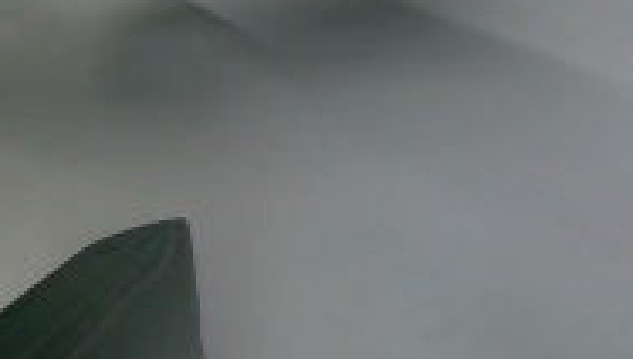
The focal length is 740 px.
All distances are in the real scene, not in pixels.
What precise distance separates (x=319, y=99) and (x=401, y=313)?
0.373 feet

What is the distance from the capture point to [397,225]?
21.9 centimetres

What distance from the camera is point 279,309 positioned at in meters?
0.198

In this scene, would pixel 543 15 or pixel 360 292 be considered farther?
pixel 543 15

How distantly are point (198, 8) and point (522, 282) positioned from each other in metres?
0.224

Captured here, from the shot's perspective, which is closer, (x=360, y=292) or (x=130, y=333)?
(x=130, y=333)

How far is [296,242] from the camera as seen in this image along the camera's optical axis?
0.219 m

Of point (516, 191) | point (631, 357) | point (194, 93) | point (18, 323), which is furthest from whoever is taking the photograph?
point (194, 93)

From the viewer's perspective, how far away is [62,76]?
31.4cm

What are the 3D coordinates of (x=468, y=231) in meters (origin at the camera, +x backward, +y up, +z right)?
(-0.214, -0.016, 0.045)

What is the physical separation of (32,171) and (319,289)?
0.374 feet

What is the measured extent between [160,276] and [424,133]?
0.181 m

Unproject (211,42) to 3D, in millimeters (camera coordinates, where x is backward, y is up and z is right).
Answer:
(-328, 58, -42)

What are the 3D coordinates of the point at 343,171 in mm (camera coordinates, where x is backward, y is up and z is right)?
(-244, 3, 10)

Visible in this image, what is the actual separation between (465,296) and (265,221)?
6.7cm

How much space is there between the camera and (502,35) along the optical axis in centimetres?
31.2

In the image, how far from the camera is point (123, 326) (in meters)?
0.080

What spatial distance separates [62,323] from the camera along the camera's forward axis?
74 mm

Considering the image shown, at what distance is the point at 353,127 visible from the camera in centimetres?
26.5

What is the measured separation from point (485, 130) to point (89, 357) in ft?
0.662

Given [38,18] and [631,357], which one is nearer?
[631,357]

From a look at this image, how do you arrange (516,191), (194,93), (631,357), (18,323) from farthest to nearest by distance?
(194,93), (516,191), (631,357), (18,323)

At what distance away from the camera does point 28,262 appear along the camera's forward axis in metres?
0.226
